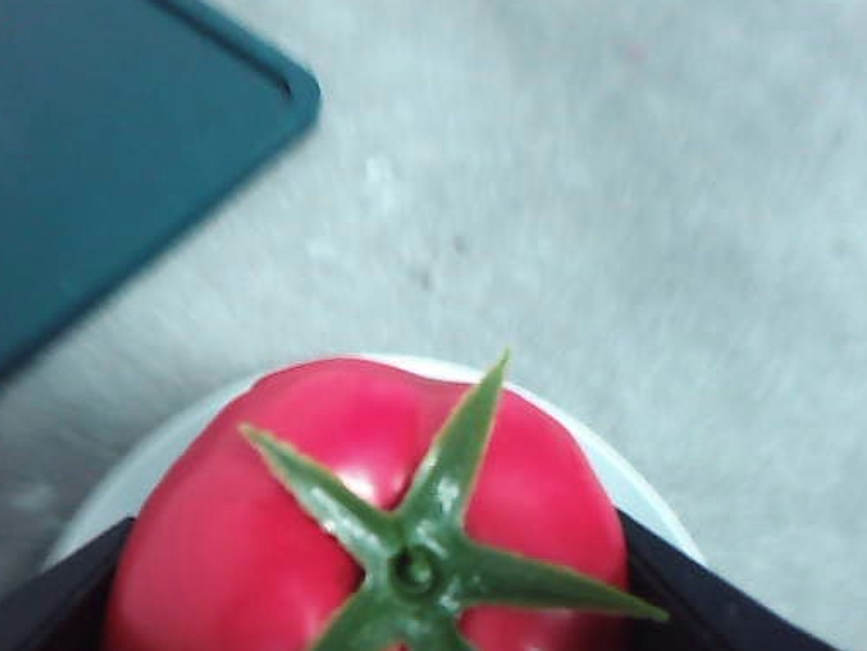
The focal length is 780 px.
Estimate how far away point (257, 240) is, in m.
0.287
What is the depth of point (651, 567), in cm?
10.0
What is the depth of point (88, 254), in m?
0.268
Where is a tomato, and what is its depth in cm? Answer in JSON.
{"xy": [357, 615], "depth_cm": 9.0}
